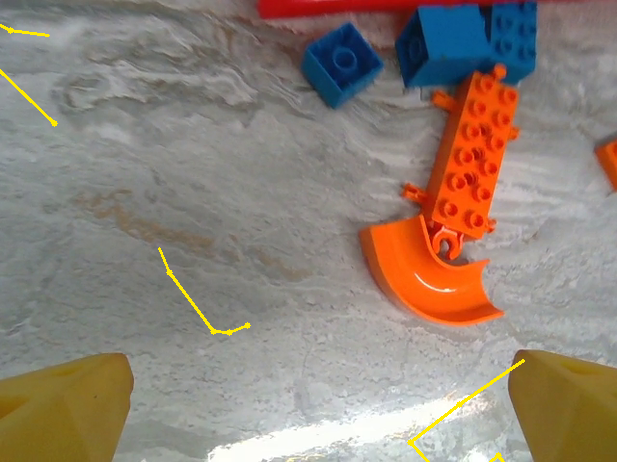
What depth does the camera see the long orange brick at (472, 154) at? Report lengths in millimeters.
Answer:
208 millimetres
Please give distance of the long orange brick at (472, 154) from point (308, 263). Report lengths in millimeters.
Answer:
109 millimetres
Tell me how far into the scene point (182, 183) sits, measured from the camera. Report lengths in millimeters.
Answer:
199 millimetres
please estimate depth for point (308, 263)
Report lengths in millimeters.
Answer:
206 millimetres
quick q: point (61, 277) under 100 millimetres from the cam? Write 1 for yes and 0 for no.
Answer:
0
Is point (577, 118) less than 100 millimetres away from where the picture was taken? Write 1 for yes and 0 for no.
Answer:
0
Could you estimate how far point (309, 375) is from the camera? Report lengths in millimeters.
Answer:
197 millimetres
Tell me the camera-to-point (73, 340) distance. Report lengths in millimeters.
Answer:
179 millimetres
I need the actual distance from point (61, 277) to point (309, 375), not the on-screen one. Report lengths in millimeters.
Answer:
133 millimetres
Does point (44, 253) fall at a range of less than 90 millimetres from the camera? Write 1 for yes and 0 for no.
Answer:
0
